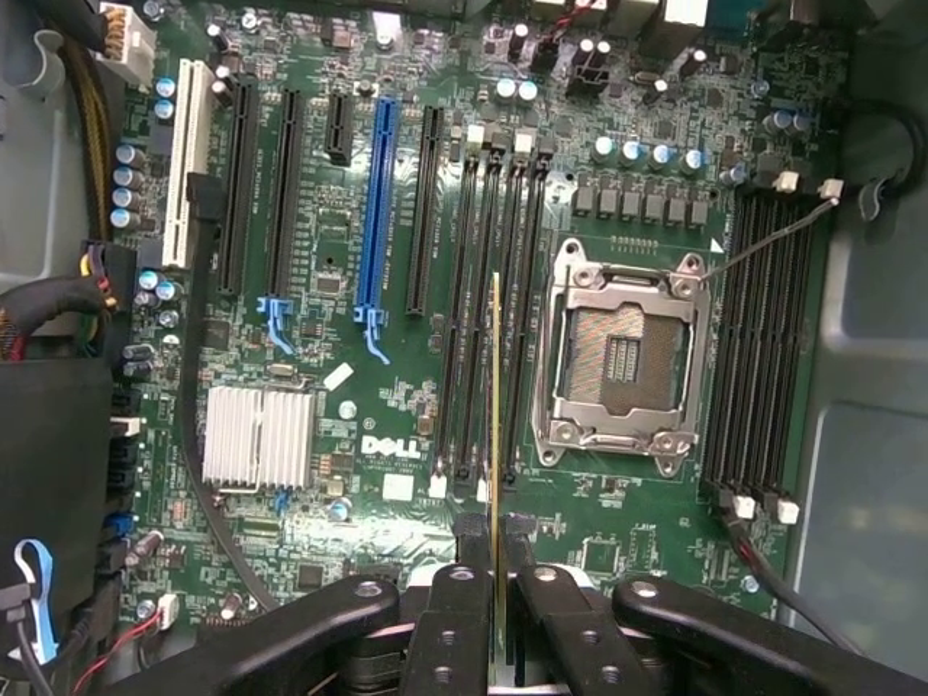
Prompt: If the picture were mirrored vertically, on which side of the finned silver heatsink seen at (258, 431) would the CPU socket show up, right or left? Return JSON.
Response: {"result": "right"}

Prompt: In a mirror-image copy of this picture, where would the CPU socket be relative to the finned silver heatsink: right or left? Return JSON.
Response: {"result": "left"}

